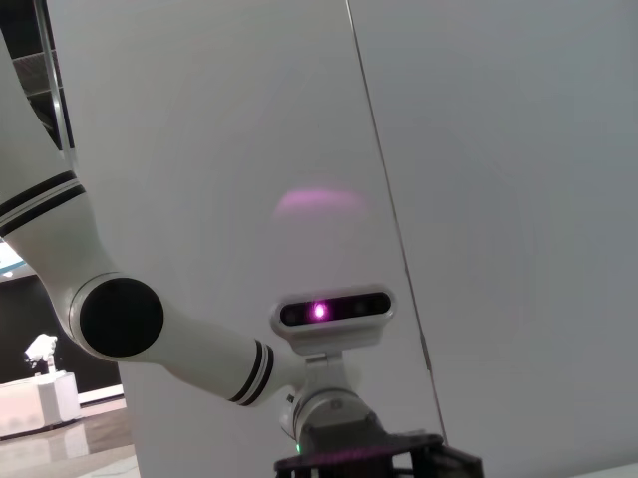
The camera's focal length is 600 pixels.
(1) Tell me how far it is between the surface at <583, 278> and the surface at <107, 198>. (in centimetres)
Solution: 62.8 centimetres.
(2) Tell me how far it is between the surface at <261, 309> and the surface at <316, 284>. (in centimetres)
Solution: 7.9 centimetres.
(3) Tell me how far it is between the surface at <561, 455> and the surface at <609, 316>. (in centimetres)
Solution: 19.1 centimetres.
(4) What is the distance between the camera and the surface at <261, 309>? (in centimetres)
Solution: 78.7 centimetres.
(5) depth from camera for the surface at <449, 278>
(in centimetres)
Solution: 79.2 centimetres.
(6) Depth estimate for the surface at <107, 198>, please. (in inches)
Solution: 31.1 inches.
